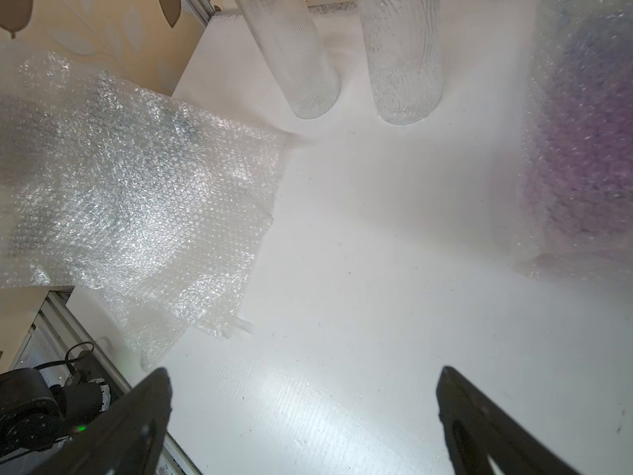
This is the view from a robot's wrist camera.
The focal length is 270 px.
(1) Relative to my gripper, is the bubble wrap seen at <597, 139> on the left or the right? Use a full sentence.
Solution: For alignment with the bubble wrap seen at <597, 139>, the direction of travel is right.
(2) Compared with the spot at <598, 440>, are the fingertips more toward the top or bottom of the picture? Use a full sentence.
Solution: The fingertips are closer to the top edge than the spot at <598, 440>.
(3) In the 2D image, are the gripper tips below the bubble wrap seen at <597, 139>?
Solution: Yes.
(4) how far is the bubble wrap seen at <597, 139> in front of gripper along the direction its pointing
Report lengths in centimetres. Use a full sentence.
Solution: The approach depth from the fingertips to the bubble wrap seen at <597, 139> is about 13.1 centimetres.
